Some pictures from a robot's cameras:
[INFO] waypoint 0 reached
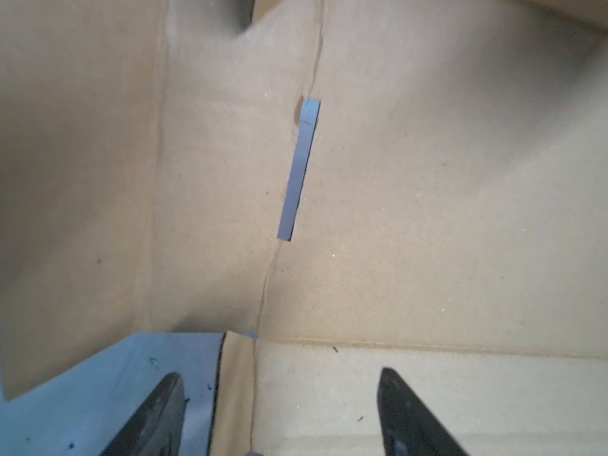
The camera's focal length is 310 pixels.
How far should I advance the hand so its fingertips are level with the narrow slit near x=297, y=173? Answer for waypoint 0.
71 millimeters
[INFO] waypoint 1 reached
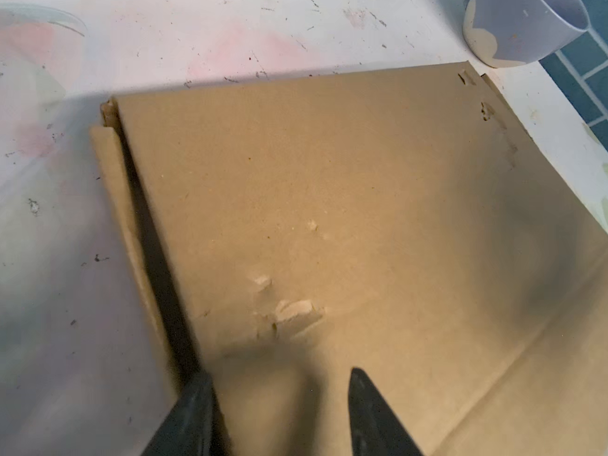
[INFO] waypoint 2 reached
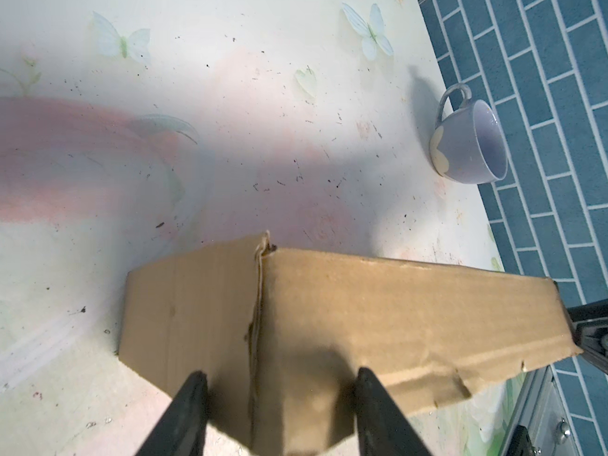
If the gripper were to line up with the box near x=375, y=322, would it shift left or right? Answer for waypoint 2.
Right
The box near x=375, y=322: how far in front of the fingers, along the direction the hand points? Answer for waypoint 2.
18 millimeters
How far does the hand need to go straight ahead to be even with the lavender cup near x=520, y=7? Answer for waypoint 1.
300 millimeters
